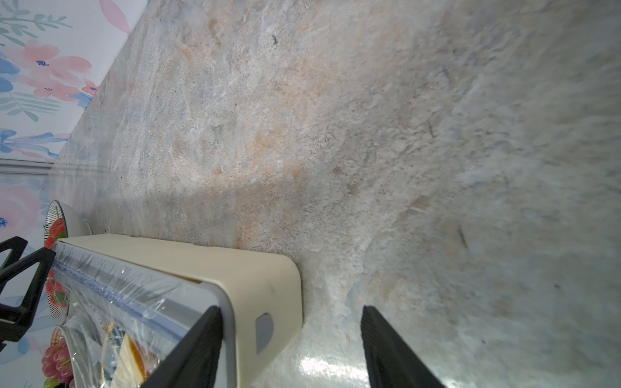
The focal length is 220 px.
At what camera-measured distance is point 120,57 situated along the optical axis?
1.040 feet

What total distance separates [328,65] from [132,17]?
35.5 centimetres

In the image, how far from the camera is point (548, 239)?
0.283ft

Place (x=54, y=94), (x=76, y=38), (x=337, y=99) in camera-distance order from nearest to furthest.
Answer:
1. (x=337, y=99)
2. (x=76, y=38)
3. (x=54, y=94)

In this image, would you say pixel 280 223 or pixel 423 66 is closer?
pixel 423 66

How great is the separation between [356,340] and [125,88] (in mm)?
395

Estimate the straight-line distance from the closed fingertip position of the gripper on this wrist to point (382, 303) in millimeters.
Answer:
53

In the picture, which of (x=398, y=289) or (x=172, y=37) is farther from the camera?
(x=172, y=37)

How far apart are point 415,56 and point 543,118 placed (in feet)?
0.193

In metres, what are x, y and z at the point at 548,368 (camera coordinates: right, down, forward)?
(0.100, 0.064, 0.086)

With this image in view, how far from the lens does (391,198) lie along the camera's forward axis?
11.7 centimetres

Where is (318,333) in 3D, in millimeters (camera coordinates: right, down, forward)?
(13, 85, 142)

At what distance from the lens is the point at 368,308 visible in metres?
0.092

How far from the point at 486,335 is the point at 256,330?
4.10 inches

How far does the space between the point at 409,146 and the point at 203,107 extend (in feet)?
0.605

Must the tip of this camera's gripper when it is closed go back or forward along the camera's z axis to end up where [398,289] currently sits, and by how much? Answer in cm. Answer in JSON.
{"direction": "forward", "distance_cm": 2.0}

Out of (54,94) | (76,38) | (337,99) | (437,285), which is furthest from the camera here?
(54,94)

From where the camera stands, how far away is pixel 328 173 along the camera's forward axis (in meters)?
0.137

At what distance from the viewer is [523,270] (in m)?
0.090

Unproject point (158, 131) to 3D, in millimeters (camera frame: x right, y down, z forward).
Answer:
(-163, -68, 255)

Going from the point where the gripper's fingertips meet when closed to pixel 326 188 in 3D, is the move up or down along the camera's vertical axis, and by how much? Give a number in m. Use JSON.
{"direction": "up", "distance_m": 0.054}

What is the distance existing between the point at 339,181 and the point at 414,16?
8.8 centimetres

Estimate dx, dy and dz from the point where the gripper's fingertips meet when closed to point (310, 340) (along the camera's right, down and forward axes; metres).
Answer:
(0.008, 0.041, 0.049)

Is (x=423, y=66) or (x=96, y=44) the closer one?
(x=423, y=66)

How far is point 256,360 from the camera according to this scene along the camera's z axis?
105 millimetres

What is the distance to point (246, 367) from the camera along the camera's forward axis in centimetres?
10.0

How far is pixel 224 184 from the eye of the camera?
0.627ft
